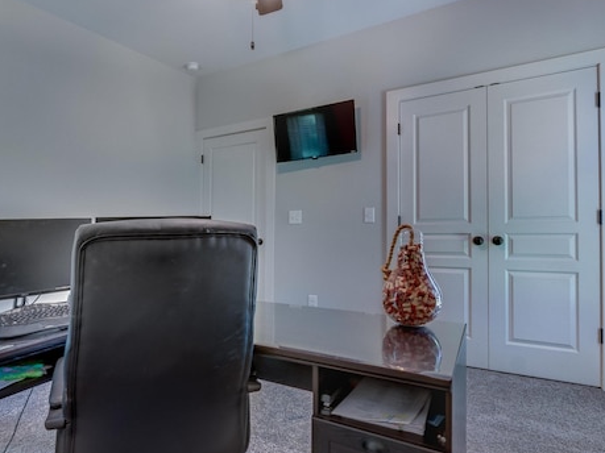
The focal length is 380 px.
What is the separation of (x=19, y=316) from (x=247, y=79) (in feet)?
10.0

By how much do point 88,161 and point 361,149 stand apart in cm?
225

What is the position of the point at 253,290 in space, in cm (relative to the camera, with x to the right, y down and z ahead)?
(-14, 18, 105)

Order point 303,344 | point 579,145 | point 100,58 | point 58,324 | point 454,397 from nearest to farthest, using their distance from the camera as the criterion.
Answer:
point 454,397 → point 303,344 → point 58,324 → point 579,145 → point 100,58

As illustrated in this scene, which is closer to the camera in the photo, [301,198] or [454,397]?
[454,397]

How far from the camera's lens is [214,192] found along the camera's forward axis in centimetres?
401

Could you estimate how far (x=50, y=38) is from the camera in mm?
2710

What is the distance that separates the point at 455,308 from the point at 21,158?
3.29 metres

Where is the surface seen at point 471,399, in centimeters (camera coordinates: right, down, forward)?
(98, 102, 236)

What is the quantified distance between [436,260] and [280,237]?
1388mm

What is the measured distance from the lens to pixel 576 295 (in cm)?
258

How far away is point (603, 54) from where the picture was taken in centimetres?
253

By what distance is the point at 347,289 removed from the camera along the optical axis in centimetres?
329

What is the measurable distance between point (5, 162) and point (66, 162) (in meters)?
0.42

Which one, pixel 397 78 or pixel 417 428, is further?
pixel 397 78

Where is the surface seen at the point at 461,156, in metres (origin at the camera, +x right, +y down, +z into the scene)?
(1.14, -0.51, 2.91)

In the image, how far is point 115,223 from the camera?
0.82m

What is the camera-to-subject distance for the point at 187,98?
397 cm

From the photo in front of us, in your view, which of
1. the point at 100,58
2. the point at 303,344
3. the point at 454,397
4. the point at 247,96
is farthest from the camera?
the point at 247,96

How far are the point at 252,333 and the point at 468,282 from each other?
7.41ft

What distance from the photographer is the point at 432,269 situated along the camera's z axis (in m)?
3.00

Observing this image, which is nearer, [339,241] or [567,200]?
[567,200]

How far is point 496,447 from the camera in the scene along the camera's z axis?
1.87 metres
